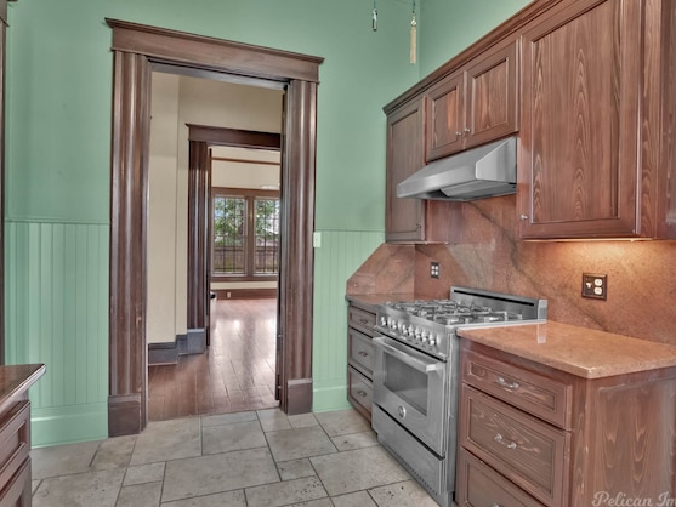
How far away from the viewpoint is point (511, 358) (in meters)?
1.63

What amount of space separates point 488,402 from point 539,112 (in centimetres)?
132

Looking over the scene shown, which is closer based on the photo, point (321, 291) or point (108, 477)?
point (108, 477)

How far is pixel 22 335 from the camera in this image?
2.48 m

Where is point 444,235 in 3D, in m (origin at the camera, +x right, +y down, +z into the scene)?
(0.75, -0.12, 2.84)

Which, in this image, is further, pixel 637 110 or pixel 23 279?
pixel 23 279

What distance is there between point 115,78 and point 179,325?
8.84 feet

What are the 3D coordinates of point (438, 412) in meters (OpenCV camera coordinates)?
(0.49, 0.77, 1.95)

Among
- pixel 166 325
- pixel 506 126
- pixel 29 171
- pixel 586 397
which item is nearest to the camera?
pixel 586 397

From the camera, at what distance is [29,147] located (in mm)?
2456

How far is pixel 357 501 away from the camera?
6.57 feet

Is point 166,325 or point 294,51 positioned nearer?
point 294,51

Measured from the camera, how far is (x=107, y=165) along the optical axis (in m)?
2.60

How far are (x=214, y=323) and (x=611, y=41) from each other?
6159 millimetres

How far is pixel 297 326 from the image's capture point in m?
3.03

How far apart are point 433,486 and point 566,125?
1.79 meters

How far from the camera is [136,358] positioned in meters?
2.68

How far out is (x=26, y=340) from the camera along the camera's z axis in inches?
97.9

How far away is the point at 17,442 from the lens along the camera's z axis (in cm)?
110

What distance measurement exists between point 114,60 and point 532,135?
253 centimetres

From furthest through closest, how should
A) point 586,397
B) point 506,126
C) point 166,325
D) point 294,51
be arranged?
point 166,325, point 294,51, point 506,126, point 586,397

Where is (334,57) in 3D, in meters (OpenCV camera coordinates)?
(-0.03, -1.52, 3.14)

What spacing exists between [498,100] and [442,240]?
1032mm
